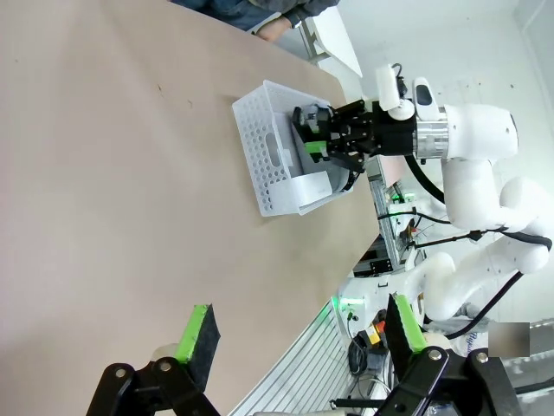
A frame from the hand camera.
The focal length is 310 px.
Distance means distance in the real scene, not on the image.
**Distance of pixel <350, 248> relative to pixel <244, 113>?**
48.4 centimetres

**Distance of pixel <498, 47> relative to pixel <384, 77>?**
279.9 centimetres

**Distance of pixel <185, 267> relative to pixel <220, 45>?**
37.7 centimetres

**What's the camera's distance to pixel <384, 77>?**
39.1 centimetres

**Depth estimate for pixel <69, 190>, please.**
24.9 centimetres

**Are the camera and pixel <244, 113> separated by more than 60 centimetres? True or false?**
false

